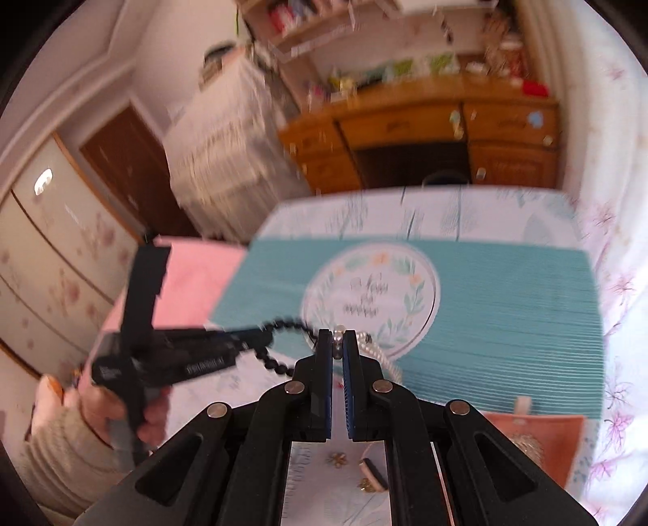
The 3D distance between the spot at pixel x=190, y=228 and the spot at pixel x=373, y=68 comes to 251.6 cm.
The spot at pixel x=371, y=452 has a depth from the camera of 21.9 cm.
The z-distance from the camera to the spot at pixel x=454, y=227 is 36.0 cm.
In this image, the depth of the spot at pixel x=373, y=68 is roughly 100.1 cm.
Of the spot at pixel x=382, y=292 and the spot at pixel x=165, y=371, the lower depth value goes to the spot at pixel x=165, y=371.
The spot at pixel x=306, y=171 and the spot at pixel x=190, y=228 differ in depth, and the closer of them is the spot at pixel x=306, y=171.
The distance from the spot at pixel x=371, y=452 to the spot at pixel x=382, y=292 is 21.2 cm.
